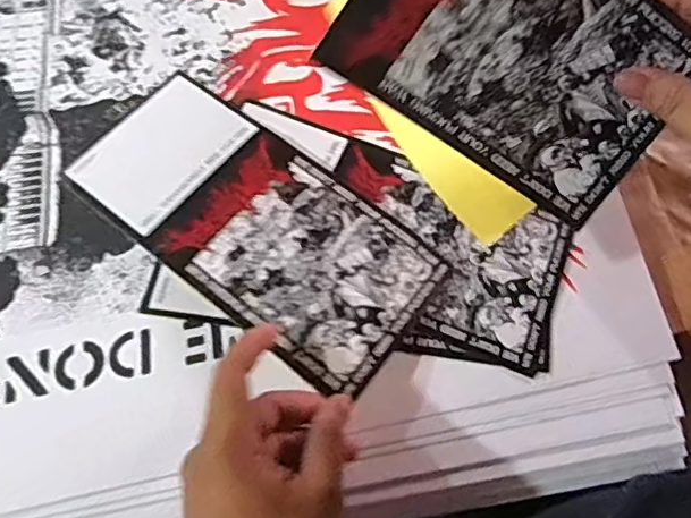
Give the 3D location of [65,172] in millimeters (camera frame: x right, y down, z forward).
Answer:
(-166, -54, 393)

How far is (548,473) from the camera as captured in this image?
34.3cm

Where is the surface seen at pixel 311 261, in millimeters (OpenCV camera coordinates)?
(-18, 0, 355)

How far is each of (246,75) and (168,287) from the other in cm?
14.7

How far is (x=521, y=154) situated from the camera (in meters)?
0.278

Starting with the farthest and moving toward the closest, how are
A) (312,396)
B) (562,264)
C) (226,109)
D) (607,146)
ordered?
(226,109) → (562,264) → (312,396) → (607,146)

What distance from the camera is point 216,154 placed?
1.270 ft

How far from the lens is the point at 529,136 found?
27.3cm

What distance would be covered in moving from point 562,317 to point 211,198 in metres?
0.213

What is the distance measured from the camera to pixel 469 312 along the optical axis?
1.166 ft

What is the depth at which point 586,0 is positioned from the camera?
0.768 feet

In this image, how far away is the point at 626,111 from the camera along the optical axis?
0.869 feet

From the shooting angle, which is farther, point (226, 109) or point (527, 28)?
point (226, 109)

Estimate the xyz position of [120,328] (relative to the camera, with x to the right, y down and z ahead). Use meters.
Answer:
(-0.118, 0.034, 0.359)

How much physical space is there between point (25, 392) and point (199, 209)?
0.407ft

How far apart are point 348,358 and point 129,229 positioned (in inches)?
5.73

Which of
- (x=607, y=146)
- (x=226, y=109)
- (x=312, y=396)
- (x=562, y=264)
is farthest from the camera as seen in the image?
(x=226, y=109)

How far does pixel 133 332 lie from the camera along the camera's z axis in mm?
358

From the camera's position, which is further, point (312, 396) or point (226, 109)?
point (226, 109)

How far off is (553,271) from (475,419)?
94mm

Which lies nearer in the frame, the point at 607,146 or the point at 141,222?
the point at 607,146

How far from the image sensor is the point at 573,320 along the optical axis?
0.356 metres

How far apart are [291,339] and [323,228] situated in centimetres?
6.5
